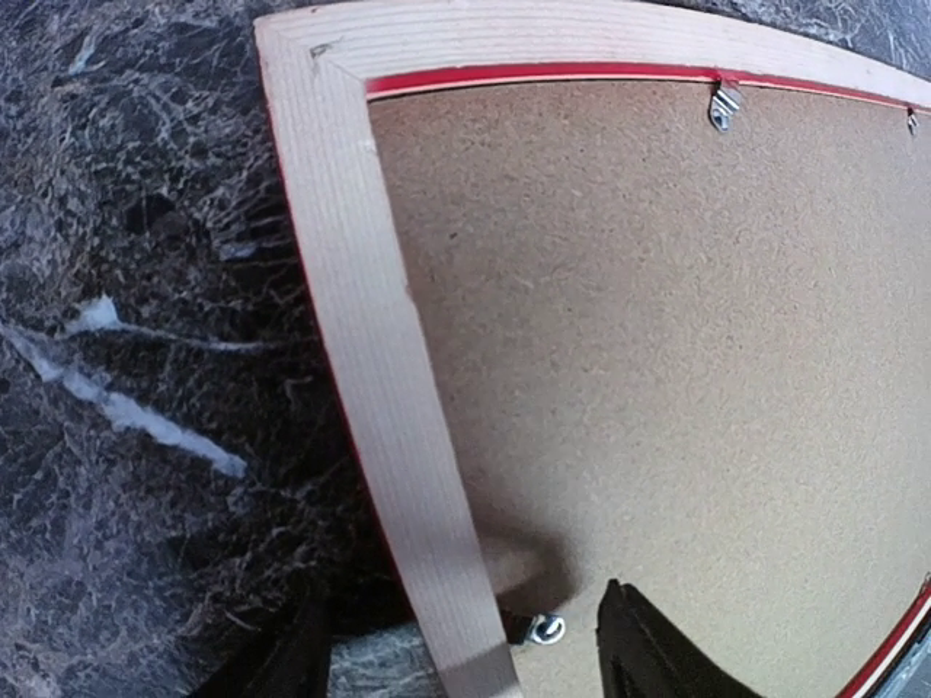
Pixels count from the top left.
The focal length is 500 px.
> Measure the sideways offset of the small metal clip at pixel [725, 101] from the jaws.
6.9 cm to the right.
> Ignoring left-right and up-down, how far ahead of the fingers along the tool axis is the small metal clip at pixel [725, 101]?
6.2 cm.
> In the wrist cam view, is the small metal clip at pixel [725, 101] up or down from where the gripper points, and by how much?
10.4 cm up.
